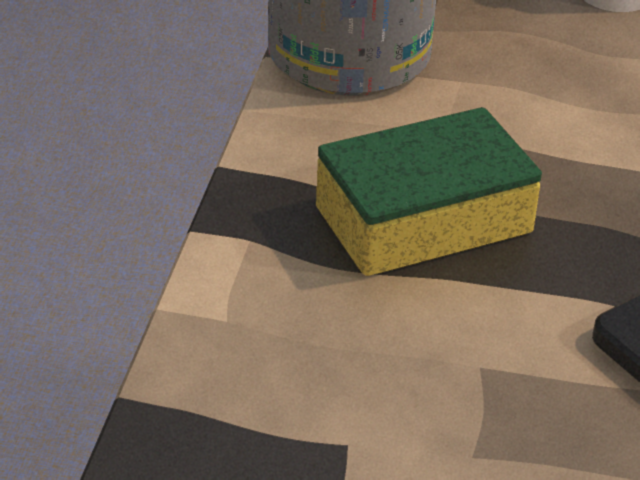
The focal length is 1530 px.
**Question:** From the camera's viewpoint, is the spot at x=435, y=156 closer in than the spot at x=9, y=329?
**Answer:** yes

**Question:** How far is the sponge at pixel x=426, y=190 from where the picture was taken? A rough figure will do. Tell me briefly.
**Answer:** The sponge at pixel x=426, y=190 sits 27 in from the camera.

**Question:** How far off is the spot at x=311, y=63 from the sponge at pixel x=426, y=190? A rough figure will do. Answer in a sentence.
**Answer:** The segment joining the sponge at pixel x=426, y=190 and the spot at x=311, y=63 has a length of 5 in.

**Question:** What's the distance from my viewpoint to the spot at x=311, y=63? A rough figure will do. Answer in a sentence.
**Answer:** The camera sees the spot at x=311, y=63 at a depth of 31 in.

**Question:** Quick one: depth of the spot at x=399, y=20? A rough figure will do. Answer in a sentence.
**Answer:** The spot at x=399, y=20 appears at a camera distance of 31 in.

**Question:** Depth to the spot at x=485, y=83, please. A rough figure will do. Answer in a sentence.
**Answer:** The distance between the lens and the spot at x=485, y=83 is 32 in.

